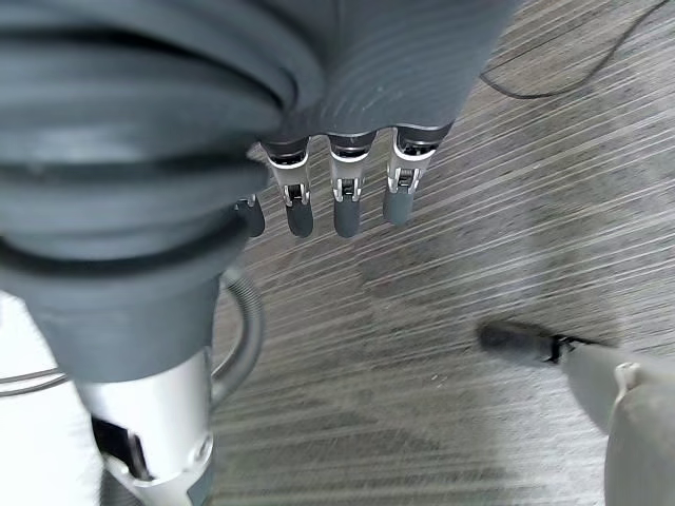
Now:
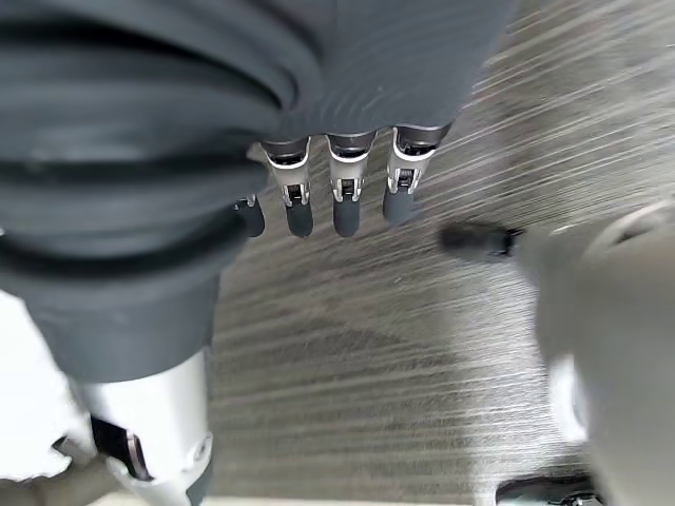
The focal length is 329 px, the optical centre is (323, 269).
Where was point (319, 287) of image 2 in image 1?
[350, 378]
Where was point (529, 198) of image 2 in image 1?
[572, 302]
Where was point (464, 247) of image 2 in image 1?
[506, 348]
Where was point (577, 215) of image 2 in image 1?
[625, 322]
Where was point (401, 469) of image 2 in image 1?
out of view
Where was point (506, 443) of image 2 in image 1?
out of view
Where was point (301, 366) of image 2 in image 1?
[328, 466]
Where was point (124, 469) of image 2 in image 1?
on the gripper
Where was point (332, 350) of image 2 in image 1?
[363, 451]
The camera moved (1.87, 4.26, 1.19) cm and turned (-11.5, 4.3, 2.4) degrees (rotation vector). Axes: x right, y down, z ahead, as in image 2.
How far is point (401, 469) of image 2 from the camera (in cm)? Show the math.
Same point in image 1: out of view, so can't triangulate
Depth by eye ≈ 63.5 cm
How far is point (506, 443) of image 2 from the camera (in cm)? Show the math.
Same point in image 1: out of view, so can't triangulate
Depth by eye ≈ 57.9 cm
